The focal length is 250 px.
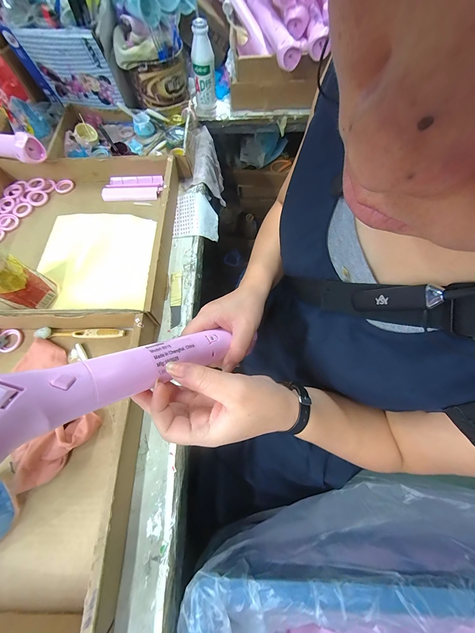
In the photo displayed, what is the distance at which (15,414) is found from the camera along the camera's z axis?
129 millimetres

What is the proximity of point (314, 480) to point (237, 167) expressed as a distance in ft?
3.218

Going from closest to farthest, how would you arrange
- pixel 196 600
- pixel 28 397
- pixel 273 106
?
1. pixel 28 397
2. pixel 196 600
3. pixel 273 106

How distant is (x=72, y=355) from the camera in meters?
0.381

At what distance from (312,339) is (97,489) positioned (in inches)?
12.86

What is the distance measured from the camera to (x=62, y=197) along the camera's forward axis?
1.691 feet

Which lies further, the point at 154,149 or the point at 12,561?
the point at 154,149

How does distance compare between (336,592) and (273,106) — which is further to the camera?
(273,106)

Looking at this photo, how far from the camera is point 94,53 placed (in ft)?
1.548

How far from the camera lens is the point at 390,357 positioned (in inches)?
8.00

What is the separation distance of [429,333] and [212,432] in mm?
183

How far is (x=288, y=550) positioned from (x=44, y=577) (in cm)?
29.5

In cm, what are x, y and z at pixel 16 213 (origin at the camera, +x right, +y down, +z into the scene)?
(-44.4, -20.7, 49.4)

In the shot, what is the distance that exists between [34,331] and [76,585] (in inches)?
13.34

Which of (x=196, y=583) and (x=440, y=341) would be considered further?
(x=196, y=583)

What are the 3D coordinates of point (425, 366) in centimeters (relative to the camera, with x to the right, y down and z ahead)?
(13.9, 3.7, 18.3)

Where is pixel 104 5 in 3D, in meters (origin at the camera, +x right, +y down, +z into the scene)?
(-0.252, -0.589, 0.466)

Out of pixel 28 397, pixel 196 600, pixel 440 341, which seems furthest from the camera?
pixel 196 600

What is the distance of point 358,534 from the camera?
0.361 m

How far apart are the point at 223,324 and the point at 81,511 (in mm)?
294

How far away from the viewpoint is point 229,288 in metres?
1.140

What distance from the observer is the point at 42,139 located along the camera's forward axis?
521 millimetres

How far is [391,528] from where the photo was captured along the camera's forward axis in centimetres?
36.5
